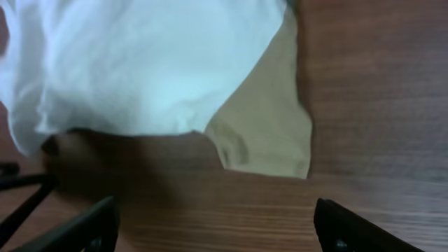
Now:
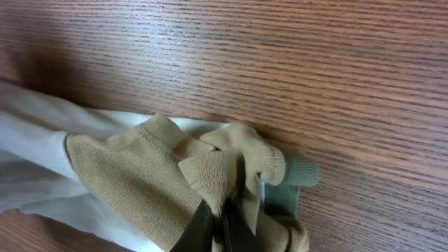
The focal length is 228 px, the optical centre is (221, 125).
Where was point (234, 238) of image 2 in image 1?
on the gripper
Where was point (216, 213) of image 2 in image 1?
on the gripper
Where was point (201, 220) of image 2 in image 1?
on the gripper
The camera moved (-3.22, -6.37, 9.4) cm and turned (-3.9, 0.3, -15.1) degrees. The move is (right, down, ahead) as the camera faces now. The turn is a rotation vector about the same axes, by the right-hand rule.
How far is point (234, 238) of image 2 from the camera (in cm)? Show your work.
In image 1: it moves with the camera, so can't triangulate
Estimated depth ≈ 6.1 cm
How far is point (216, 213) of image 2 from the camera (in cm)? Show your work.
In image 1: it moves with the camera, so can't triangulate
Estimated depth ≈ 8.1 cm
